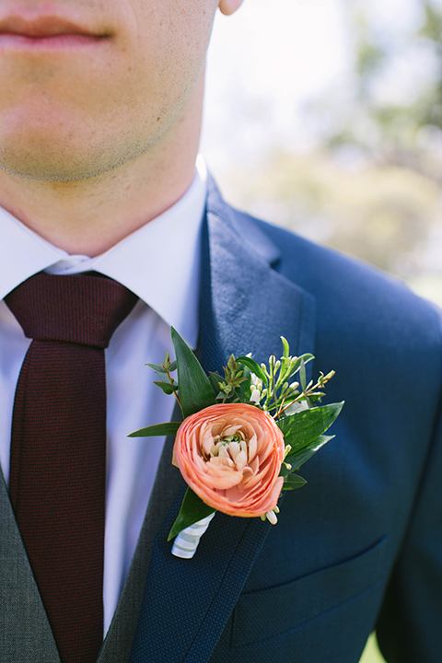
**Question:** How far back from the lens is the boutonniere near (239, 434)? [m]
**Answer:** about 0.377 meters

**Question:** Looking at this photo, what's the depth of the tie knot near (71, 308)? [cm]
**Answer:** about 44.0 centimeters

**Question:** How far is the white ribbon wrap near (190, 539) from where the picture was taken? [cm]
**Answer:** about 40.5 centimeters

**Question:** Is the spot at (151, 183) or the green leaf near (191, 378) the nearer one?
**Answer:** the green leaf near (191, 378)

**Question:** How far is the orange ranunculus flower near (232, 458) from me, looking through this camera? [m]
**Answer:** about 0.370 meters

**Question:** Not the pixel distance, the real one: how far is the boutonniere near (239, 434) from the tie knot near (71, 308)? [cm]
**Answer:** about 11.4 centimeters

